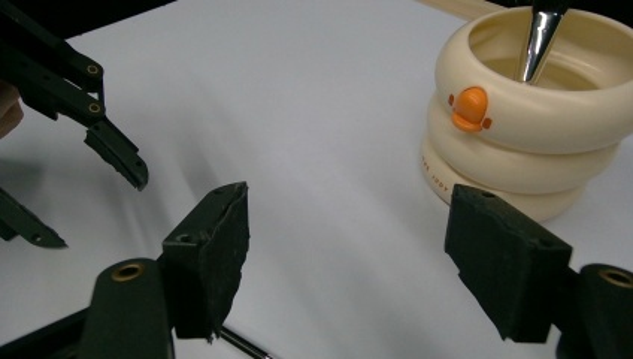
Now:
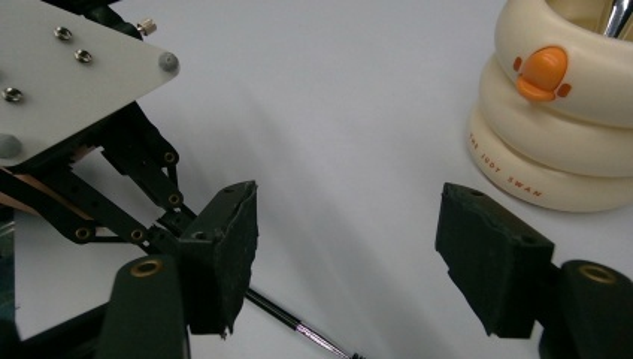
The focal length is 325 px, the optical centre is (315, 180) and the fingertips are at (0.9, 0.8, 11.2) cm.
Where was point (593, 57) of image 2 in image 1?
[505, 96]
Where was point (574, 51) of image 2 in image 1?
[490, 91]
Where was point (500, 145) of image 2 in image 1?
[447, 168]
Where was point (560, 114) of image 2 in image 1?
[490, 142]
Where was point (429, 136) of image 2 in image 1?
[389, 159]
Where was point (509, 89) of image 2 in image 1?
[449, 121]
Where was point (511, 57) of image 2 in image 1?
[447, 94]
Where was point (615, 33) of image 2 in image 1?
[529, 77]
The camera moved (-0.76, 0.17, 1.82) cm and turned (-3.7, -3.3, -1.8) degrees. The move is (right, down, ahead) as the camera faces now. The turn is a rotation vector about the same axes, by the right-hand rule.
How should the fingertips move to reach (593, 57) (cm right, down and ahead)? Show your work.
Match in image 1: (505, 96)
Lens distortion: small
Without the rotation = (505, 96) rotated by (3.7, 3.3, 1.8) degrees = (538, 76)
Disparity in x = 538 - 593 = -55 px
Pixels from centre = 538 - 315 = 223 px
Depth = (focal length * move right - pixels from centre * move ahead) / disparity = (325 * (-0.76) - 223 * 1.82) / (-55) = (-247 - 405.86) / (-55) = -652.86 / (-55) = 11.9 cm
Right of the camera = (x - centre x) * depth / focal length = (593 - 315) * 11.9 / 325 = 10.2 cm
Down from the camera = (y - centre y) * depth / focal length = (57 - 180) * 11.9 / 325 = -4.5 cm
Offset = (right, down, depth) - fingertips = (10.2, -4.5, 11.9) - (0.9, 0.8, 11.2) = (9.3, -5.3, 0.7) cm
Between the fingers? no
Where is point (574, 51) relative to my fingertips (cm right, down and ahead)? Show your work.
Match in image 1: (490, 91)
Lens distortion: small
Without the rotation = (490, 91) rotated by (3.7, 3.3, 1.8) degrees = (522, 71)
Disparity in x = 522 - 574 = -52 px
Pixels from centre = 522 - 315 = 207 px
Depth = (focal length * move right - pixels from centre * move ahead) / disparity = (325 * (-0.76) - 207 * 1.82) / (-52) = (-247 - 376.74) / (-52) = -623.74 / (-52) = 12.0 cm
Right of the camera = (x - centre x) * depth / focal length = (574 - 315) * 12.0 / 325 = 9.6 cm
Down from the camera = (y - centre y) * depth / focal length = (51 - 180) * 12.0 / 325 = -4.8 cm
Offset = (right, down, depth) - fingertips = (9.6, -4.8, 12.0) - (0.9, 0.8, 11.2) = (8.7, -5.6, 0.8) cm
Between the fingers? no
